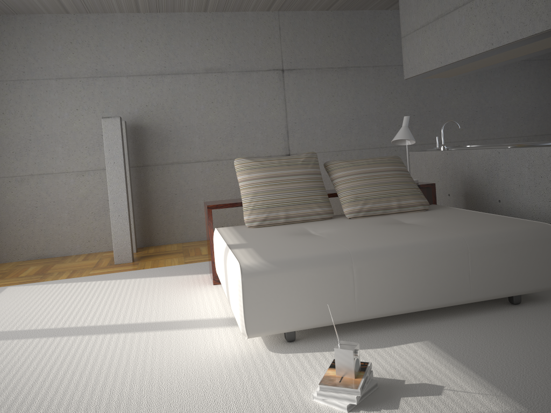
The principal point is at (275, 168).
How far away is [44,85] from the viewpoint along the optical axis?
6129mm

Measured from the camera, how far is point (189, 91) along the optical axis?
653 cm

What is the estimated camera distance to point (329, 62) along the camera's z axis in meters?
6.95

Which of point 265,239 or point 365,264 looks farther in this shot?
point 265,239

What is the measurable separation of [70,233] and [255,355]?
172 inches

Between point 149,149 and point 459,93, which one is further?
point 459,93

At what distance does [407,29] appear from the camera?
607 cm

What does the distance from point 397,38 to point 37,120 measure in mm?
5190

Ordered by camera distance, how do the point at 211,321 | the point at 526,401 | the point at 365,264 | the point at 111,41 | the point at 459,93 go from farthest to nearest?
1. the point at 459,93
2. the point at 111,41
3. the point at 211,321
4. the point at 365,264
5. the point at 526,401

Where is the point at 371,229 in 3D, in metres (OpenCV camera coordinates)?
(0.70, 0.45, 3.49)

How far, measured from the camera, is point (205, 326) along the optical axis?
322 centimetres

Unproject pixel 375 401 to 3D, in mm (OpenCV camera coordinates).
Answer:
(444, 1037, 2116)

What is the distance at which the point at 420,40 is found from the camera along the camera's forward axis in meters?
5.77

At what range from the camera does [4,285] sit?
4836 mm

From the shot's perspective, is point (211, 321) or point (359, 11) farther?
point (359, 11)

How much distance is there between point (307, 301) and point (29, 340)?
194 centimetres

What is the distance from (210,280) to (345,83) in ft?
12.6

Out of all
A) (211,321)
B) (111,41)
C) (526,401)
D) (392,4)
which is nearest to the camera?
(526,401)

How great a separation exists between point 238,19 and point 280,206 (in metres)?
3.60

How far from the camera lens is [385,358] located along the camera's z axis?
2528mm

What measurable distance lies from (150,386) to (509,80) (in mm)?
7239

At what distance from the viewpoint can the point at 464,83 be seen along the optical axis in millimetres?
7430

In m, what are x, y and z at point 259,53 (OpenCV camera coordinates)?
(-0.23, -1.63, 6.73)
